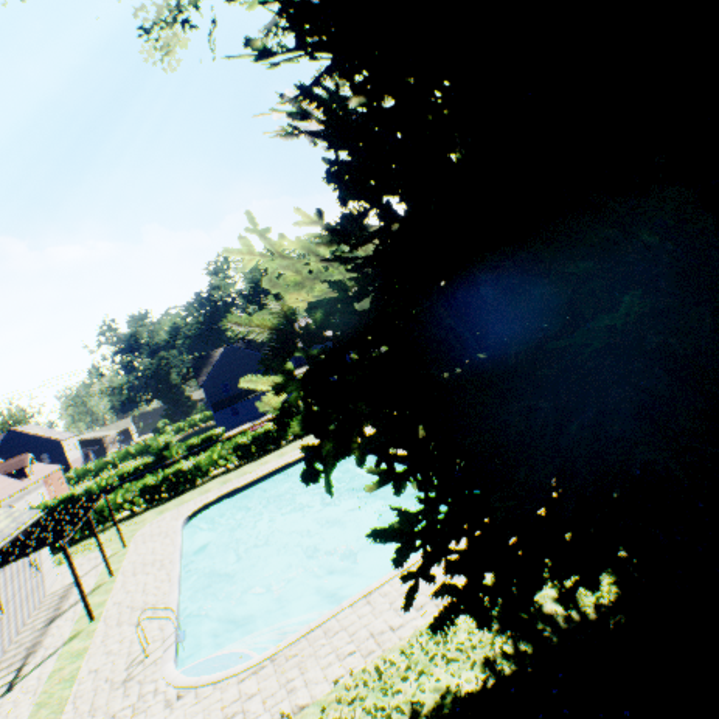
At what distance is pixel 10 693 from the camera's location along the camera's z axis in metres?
16.4

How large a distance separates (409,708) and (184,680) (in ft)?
21.1

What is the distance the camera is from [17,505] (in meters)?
56.0

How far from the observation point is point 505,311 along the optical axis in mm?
5433

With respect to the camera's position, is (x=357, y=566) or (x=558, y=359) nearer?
(x=558, y=359)

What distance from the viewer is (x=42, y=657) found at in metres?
18.1

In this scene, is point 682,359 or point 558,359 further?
point 558,359

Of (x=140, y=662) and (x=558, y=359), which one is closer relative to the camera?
(x=558, y=359)

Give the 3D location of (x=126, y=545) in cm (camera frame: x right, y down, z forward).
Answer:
(-1206, 962, 2853)

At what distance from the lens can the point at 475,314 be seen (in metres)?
6.84

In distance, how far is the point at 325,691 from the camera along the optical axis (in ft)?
33.3

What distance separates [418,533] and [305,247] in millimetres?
4981

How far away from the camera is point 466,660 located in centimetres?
918

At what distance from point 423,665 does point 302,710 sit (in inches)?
94.1

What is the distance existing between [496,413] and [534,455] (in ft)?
7.49

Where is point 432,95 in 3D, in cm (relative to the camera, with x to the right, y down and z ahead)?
(109, -389, 688)

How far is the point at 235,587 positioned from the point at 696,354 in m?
23.3

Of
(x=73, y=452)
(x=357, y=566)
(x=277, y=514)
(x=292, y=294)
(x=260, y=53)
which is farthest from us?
(x=73, y=452)

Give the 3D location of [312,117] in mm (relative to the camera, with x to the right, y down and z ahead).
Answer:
(-725, -3939, 7780)

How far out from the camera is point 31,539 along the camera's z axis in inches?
857

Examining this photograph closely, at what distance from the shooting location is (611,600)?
8889 millimetres

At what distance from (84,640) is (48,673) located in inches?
54.1

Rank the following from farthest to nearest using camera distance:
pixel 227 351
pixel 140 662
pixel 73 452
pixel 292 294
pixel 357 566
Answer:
1. pixel 73 452
2. pixel 227 351
3. pixel 357 566
4. pixel 140 662
5. pixel 292 294
